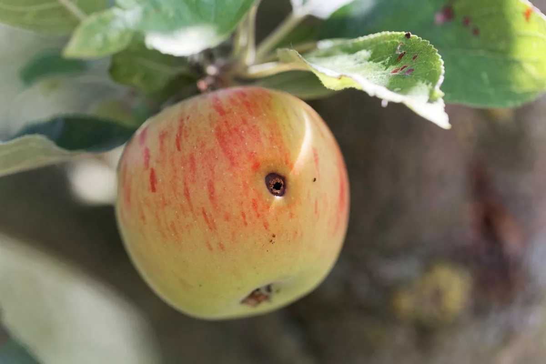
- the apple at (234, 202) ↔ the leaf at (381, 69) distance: 55 mm
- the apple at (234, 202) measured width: 68 mm
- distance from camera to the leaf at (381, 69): 173 mm
